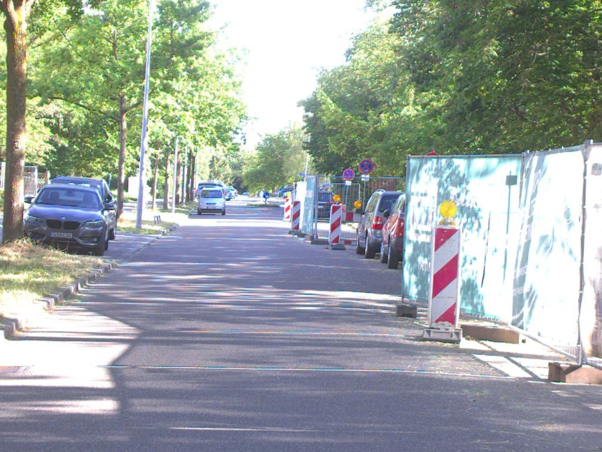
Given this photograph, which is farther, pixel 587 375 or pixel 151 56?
pixel 151 56

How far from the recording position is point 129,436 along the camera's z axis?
1014 cm

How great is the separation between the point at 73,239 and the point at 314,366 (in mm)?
20096

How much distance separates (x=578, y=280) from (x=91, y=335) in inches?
206

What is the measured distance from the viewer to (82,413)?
11.1m

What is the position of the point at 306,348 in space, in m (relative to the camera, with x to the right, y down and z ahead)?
(0.05, 1.17, 15.66)

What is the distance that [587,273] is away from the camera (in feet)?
45.3

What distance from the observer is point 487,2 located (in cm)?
3186

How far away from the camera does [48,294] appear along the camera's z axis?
20295 millimetres

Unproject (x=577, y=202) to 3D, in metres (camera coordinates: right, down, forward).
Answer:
(2.45, -0.20, 14.34)

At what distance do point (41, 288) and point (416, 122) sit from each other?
34617mm

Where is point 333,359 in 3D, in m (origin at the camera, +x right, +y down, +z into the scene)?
(0.30, 1.20, 14.72)

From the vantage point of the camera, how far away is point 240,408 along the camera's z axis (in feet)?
37.6

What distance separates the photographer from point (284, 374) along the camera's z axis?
13.5 metres

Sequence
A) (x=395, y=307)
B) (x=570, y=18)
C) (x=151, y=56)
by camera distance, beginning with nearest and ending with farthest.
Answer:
(x=395, y=307) < (x=570, y=18) < (x=151, y=56)

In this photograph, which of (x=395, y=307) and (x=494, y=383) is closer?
(x=494, y=383)

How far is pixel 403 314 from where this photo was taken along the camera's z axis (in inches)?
796

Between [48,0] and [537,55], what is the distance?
1059cm

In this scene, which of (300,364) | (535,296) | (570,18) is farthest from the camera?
(570,18)

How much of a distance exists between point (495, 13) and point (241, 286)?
11916 mm

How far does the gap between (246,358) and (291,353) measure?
633 mm

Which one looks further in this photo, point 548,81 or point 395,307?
point 548,81

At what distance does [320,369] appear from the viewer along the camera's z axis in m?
13.8
